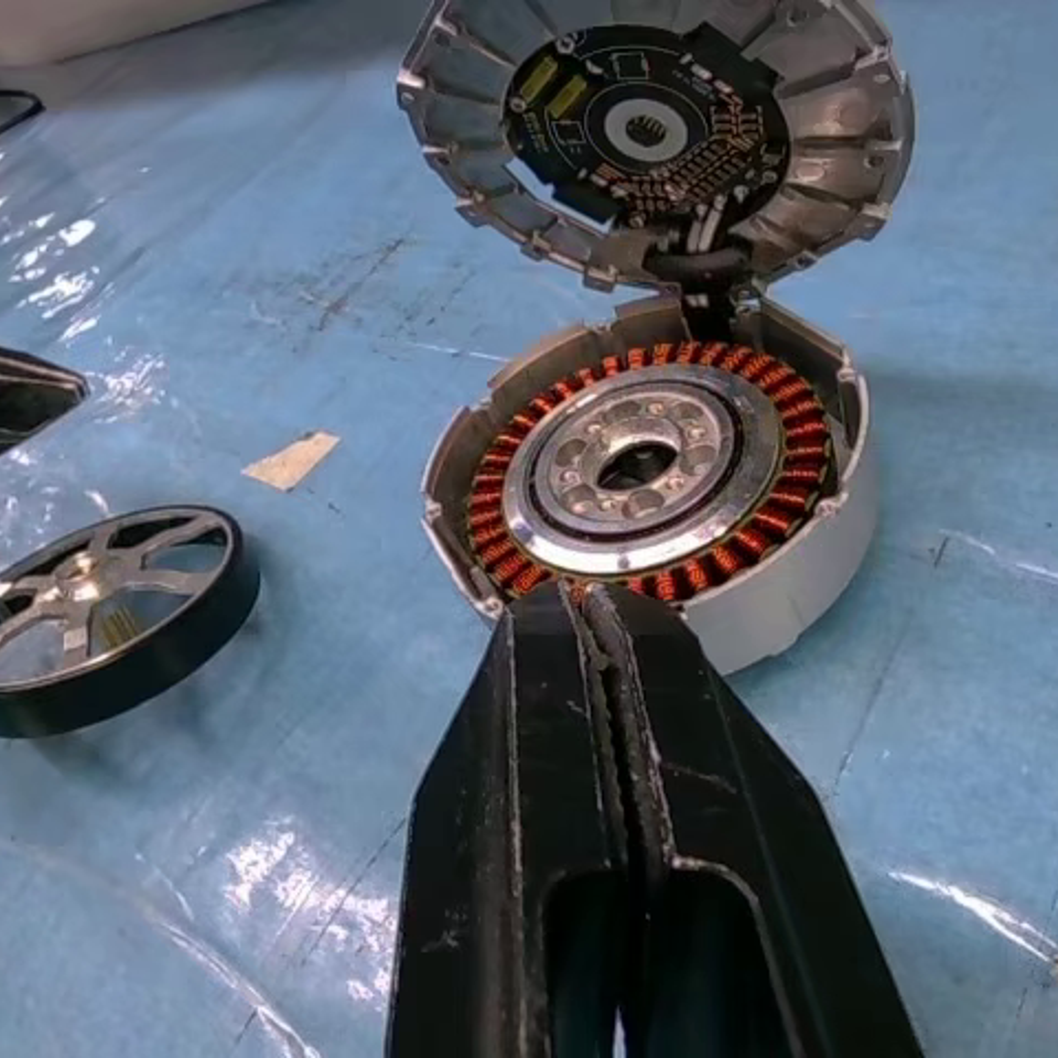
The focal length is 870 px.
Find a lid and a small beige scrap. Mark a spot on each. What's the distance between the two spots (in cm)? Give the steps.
Lid: at (695, 144), depth ≈ 15.4 cm
Small beige scrap: at (283, 468), depth ≈ 27.4 cm
Gap across the image ≈ 11.2 cm
Depth gap = 27.4 - 15.4 = 12.0 cm
Total distance = √(gap across the image² + depth gap²) = √(11.2² + 12.0²) = 16.4 cm
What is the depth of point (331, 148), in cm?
43.4
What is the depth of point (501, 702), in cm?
7.2
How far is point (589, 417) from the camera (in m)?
0.175
